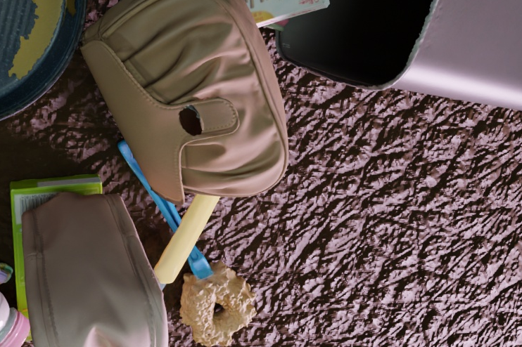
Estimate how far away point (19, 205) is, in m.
0.609
